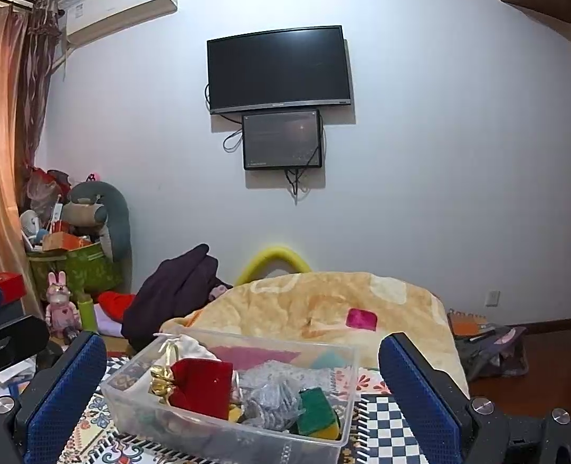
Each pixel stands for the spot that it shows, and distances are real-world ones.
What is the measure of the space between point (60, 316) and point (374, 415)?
3.793 ft

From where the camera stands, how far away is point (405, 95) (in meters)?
1.526

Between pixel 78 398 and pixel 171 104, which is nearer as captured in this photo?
pixel 78 398

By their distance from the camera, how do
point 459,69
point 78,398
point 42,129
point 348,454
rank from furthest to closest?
point 42,129
point 459,69
point 348,454
point 78,398

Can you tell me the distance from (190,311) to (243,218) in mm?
867

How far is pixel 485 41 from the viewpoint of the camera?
1.381 meters

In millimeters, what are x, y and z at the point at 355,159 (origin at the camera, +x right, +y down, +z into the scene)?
(364, -369, 1625)

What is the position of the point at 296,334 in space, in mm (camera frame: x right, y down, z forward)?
(32, 267, 830)

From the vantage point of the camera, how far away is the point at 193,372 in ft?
0.991

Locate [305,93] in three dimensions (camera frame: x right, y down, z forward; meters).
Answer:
(0.117, -0.693, 1.533)

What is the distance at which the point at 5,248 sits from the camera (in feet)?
4.448

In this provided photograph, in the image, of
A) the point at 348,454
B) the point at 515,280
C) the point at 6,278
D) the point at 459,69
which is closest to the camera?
the point at 348,454

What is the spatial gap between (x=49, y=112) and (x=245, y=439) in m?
2.538

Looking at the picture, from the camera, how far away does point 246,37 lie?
4.971 feet

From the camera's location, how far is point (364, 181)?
1.637m

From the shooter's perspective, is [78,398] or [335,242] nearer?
[78,398]

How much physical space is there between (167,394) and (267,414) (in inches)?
3.88

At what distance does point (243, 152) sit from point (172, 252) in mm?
735

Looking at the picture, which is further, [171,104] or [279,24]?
[171,104]

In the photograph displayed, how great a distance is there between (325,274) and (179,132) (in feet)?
4.092

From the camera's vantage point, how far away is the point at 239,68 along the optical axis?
155.2cm

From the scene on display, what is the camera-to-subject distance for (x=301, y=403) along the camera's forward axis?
11.32 inches

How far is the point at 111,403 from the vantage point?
28.2 centimetres
